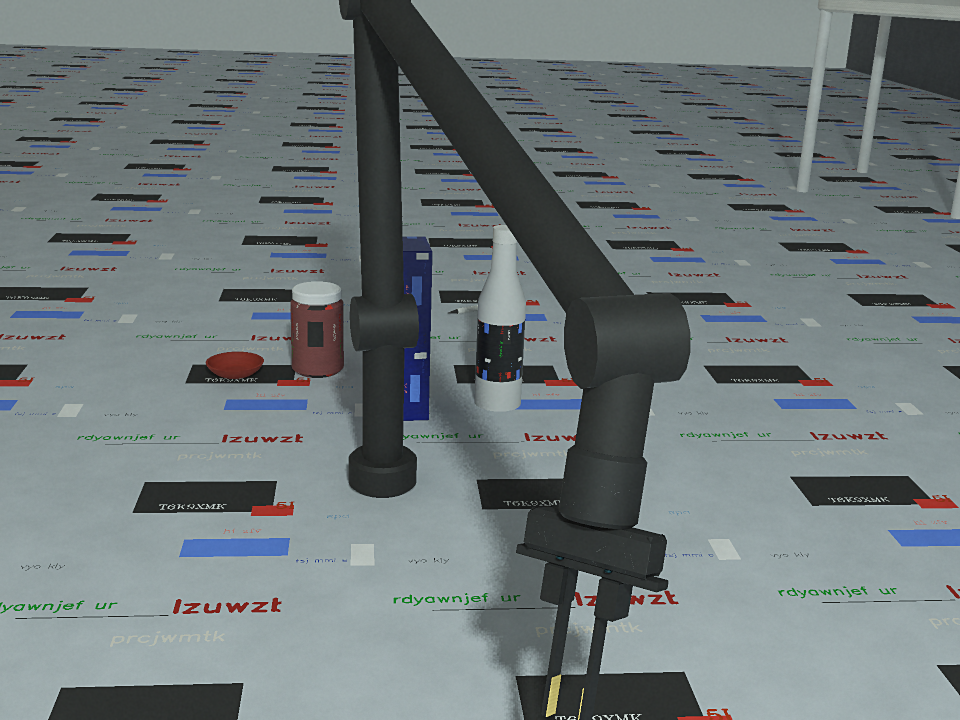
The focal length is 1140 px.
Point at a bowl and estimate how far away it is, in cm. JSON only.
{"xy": [234, 364], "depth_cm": 155.0}
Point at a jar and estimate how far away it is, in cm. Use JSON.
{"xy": [317, 329], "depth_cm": 149.8}
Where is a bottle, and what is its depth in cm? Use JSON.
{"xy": [500, 329], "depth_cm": 140.4}
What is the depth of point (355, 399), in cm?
146.3
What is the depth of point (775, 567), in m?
1.10
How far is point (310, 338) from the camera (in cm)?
150.2
